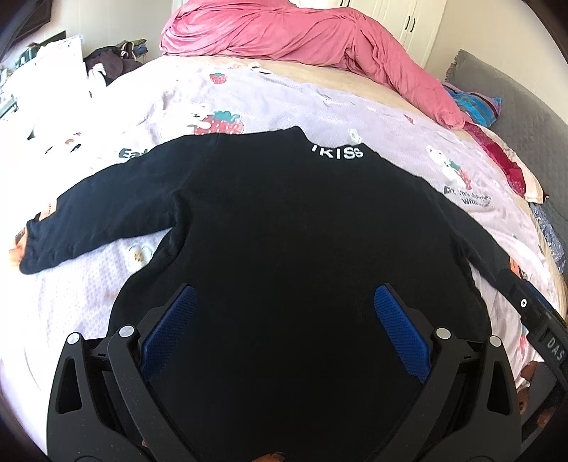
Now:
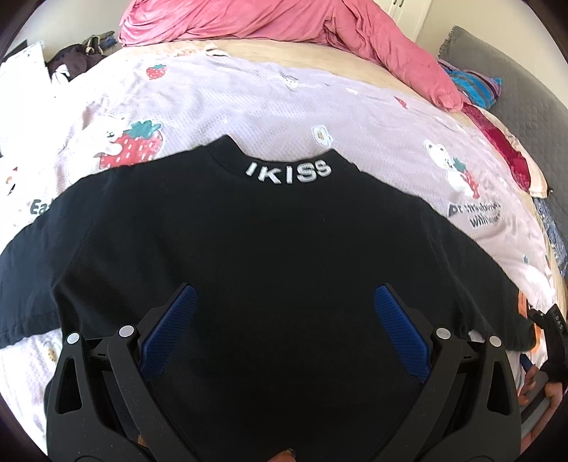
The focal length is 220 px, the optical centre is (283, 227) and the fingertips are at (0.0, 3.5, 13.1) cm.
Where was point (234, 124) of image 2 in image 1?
[296, 122]
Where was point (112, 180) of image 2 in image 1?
[215, 140]
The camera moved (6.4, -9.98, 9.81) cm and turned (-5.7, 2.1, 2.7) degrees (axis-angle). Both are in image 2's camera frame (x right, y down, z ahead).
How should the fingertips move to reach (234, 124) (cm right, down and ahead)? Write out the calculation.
In image 1: (296, 122)
Lens distortion: too large to triangulate
Depth ≈ 25.9 cm
Right of the camera ≈ -6.5 cm
Down from the camera ≈ -13.3 cm
From the fingertips = (right, down, depth) − fingertips = (-6.5, -13.3, 25.9) − (0.0, 3.5, 13.1) = (-6.5, -16.8, 12.8) cm
Is that point where the fingertips would close? no
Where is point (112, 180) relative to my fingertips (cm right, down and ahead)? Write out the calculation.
In image 1: (215, 140)
Lens distortion: too large to triangulate
Depth ≈ 17.2 cm
Right of the camera ≈ -17.8 cm
Down from the camera ≈ -4.8 cm
From the fingertips = (right, down, depth) − fingertips = (-17.8, -4.8, 17.2) − (0.0, 3.5, 13.1) = (-17.8, -8.3, 4.1) cm
Is that point where the fingertips would close? no
